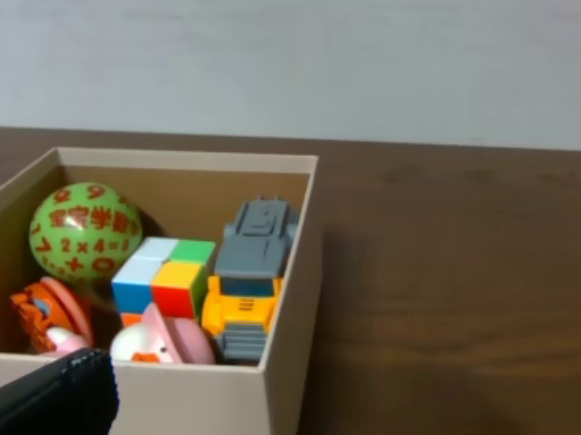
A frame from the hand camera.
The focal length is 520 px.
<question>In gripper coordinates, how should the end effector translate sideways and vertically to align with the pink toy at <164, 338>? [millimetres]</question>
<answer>Go 96 millimeters to the left and 97 millimeters down.</answer>
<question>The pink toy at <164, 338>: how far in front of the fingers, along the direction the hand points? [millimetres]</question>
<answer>Around 136 millimeters to go.</answer>
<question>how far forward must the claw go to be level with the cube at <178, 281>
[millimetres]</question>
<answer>Roughly 183 millimeters ahead of the tips.</answer>
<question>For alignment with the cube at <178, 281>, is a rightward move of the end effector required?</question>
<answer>Nope</answer>
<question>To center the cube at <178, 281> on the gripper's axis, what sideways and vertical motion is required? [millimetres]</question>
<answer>The in-plane displacement from the gripper axis to the cube at <178, 281> amounts to 103 millimeters to the left and 93 millimeters down.</answer>
